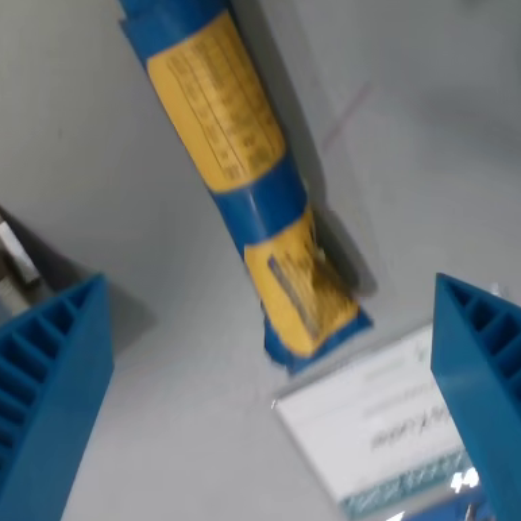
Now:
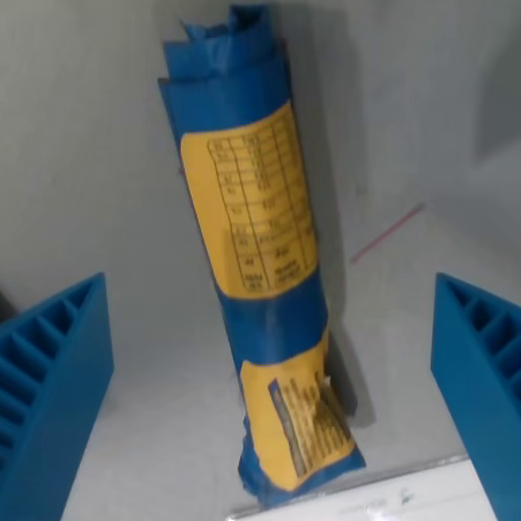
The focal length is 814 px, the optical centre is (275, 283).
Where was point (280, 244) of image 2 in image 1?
[245, 135]
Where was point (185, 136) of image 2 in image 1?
[149, 61]
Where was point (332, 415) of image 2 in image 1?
[331, 282]
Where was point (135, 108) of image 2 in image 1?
[110, 54]
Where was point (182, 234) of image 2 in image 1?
[174, 154]
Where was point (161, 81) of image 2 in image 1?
[121, 22]
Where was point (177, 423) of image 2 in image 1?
[209, 323]
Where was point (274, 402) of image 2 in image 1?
[276, 276]
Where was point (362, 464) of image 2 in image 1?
[369, 325]
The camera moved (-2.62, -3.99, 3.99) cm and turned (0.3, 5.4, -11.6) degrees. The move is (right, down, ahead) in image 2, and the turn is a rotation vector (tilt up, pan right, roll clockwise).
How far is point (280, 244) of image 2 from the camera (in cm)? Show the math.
Same point in image 1: (245, 135)
Lens distortion: small
With the camera's turn undone = (245, 135) rotated by (-0.3, -5.4, 11.6) degrees = (199, 128)
Disparity in y = 128 - 244 = -116 px
Pixels from centre = 128 - 283 = -155 px
Depth = (focal length × move down - pixels from centre × move ahead) / disparity = (814 × (-3.99) - (-155) × 3.99) / (-116) = (-3247.86 - (-618.45)) / (-116) = -2629.41 / (-116) = 22.7 cm
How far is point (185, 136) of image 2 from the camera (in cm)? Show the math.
Same point in image 1: (149, 61)
Lens distortion: small
With the camera's turn undone = (149, 61) rotated by (-0.3, -5.4, 11.6) degrees = (118, 33)
Disparity in y = 33 - 136 = -103 px
Pixels from centre = 33 - 283 = -250 px
Depth = (focal length × move down - pixels from centre × move ahead) / disparity = (814 × (-3.99) - (-250) × 3.99) / (-103) = (-3247.86 - (-997.5)) / (-103) = -2250.36 / (-103) = 21.8 cm
